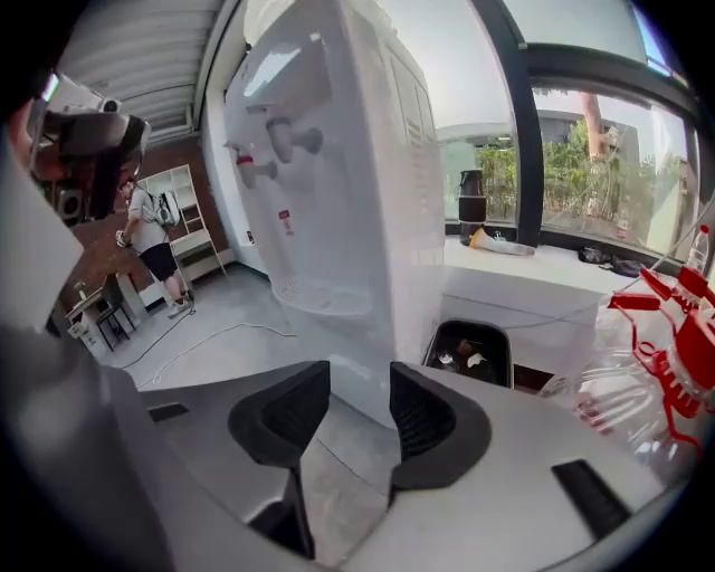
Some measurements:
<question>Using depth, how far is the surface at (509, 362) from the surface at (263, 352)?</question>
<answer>distance from the surface at (509, 362) to the surface at (263, 352) is roughly 38 inches</answer>
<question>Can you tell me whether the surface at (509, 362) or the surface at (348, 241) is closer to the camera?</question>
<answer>Between the surface at (348, 241) and the surface at (509, 362), the nearer to the camera turns out to be the surface at (348, 241).</answer>
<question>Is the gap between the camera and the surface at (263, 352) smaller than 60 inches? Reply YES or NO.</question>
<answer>YES</answer>
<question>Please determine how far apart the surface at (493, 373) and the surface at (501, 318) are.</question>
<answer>A straight line from the surface at (493, 373) to the surface at (501, 318) would be 6 inches long.</answer>
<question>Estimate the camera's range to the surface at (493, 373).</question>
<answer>Seen from the camera, the surface at (493, 373) lies at a depth of 13 inches.</answer>
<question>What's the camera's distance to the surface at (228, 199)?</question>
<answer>The distance between the lens and the surface at (228, 199) is 66 inches.</answer>
